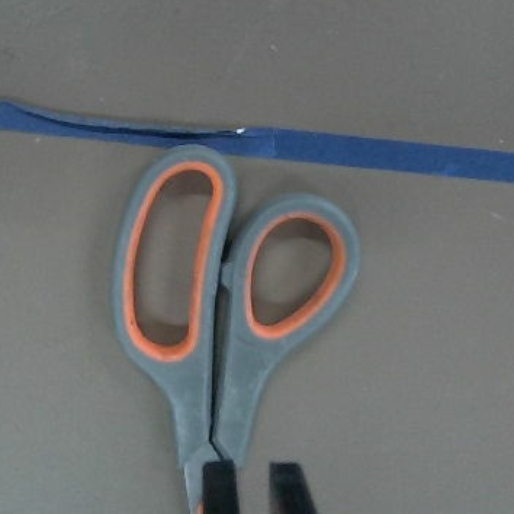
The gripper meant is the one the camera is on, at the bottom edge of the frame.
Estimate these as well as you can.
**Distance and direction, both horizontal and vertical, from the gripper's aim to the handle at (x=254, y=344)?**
right: 5mm; up: 23mm

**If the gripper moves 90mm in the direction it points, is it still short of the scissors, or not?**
no

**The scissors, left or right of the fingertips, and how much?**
left: 8mm

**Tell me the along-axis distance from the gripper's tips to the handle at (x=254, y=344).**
approximately 68mm

